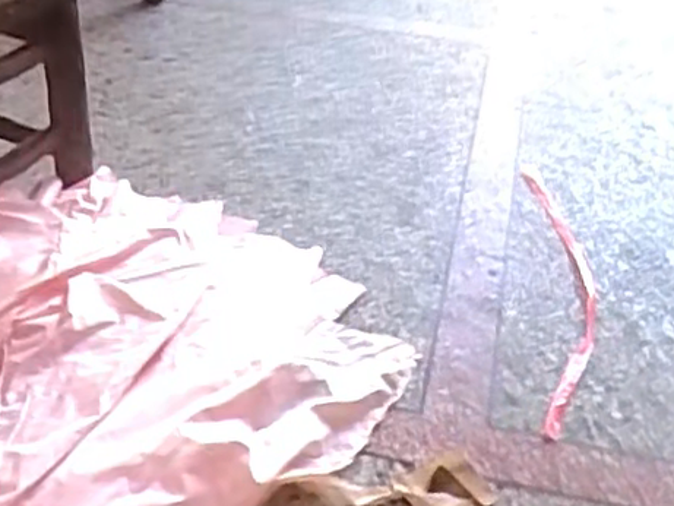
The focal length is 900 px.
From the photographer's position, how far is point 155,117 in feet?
4.268

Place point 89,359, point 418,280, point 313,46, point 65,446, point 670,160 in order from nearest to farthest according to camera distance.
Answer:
point 65,446 → point 89,359 → point 418,280 → point 670,160 → point 313,46

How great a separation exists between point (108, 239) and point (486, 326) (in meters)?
0.444

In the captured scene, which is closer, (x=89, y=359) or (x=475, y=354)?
(x=89, y=359)

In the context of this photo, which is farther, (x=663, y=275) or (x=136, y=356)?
(x=663, y=275)

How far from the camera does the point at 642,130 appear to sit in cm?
134.8

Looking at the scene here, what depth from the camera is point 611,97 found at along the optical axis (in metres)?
1.399

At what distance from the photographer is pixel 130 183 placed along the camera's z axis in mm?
1160

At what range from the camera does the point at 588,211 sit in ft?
3.919

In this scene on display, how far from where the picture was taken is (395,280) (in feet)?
3.557

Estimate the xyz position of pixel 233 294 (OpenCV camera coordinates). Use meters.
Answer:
(-0.115, 0.046, 1.000)

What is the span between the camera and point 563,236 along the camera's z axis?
1167 mm

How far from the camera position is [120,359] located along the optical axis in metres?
0.886

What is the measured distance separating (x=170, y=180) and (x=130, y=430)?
470mm

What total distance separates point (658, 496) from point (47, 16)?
30.92 inches

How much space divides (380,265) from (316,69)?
440mm

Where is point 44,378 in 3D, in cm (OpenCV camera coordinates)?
(-28.2, 12.1, 86.4)

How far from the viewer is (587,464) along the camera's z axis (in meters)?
0.888

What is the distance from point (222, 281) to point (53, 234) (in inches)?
7.79

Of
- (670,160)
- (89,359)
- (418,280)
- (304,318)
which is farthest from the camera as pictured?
(670,160)

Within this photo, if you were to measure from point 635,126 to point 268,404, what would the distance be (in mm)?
770

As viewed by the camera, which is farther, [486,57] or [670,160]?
[486,57]

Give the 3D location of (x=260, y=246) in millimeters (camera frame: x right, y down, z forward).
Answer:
(-93, -8, 1098)
